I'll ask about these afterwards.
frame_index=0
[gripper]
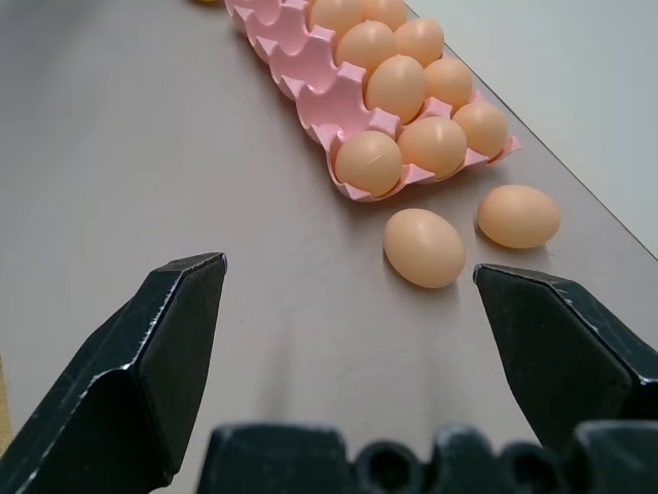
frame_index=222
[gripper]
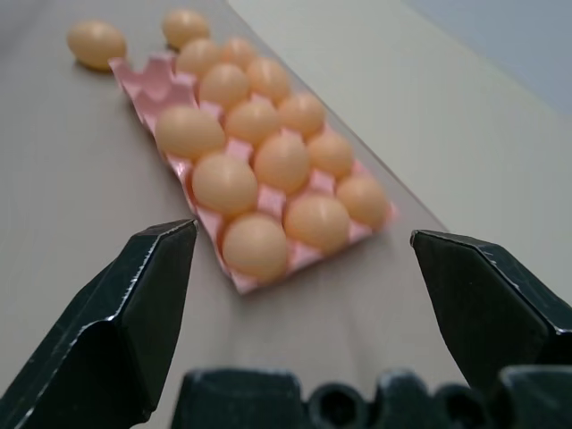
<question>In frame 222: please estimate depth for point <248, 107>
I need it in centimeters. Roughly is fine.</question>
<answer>26</answer>
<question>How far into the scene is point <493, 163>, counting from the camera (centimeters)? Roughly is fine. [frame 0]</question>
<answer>27</answer>
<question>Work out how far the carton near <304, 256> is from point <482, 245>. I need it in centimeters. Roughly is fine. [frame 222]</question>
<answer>14</answer>
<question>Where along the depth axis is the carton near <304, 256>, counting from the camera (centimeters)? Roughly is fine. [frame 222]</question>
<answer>21</answer>
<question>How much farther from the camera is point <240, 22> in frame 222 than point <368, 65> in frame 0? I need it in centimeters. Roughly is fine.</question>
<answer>18</answer>
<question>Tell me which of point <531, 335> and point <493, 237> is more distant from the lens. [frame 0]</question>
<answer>point <493, 237></answer>
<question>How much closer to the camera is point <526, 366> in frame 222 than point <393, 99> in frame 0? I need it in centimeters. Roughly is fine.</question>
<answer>20</answer>
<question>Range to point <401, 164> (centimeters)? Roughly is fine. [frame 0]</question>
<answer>23</answer>
